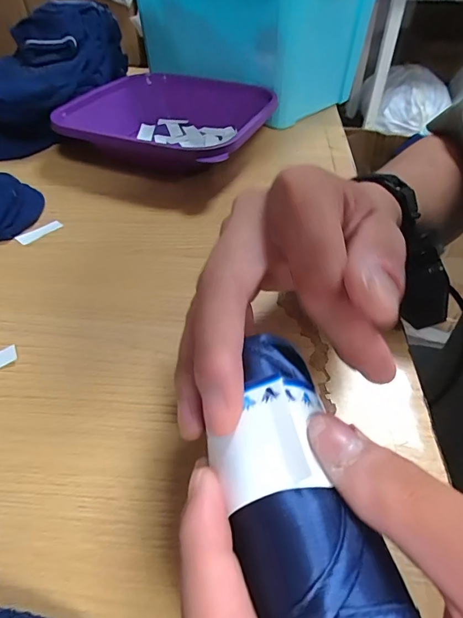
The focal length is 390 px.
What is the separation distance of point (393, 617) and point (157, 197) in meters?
0.33

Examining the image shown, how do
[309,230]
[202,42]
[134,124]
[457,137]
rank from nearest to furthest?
[309,230] → [457,137] → [134,124] → [202,42]

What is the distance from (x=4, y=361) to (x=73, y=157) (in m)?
0.25

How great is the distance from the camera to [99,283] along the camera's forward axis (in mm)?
263

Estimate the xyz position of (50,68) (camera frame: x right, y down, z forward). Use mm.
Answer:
(-178, -235, 386)

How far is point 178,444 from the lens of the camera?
18.5cm

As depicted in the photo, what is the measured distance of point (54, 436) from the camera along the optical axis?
186 mm

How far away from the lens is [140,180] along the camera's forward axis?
0.37m

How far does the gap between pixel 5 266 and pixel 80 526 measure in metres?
0.19

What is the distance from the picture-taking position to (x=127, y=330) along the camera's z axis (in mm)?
234

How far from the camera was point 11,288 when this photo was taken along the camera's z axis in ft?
0.84

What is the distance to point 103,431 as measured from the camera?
0.618ft

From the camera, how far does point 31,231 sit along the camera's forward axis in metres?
0.30

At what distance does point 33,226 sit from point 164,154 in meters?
0.12

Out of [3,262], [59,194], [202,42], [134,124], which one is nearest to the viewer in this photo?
[3,262]

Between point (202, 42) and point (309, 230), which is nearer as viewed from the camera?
point (309, 230)

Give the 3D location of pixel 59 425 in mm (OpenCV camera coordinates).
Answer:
(-83, 56, 191)

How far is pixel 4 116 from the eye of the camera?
0.38 metres

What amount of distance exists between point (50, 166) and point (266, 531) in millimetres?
380

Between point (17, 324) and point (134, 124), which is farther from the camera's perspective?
point (134, 124)

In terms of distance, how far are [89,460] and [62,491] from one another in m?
0.02

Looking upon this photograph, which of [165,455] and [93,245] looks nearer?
[165,455]

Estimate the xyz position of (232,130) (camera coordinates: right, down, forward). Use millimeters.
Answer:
(1, -197, 435)
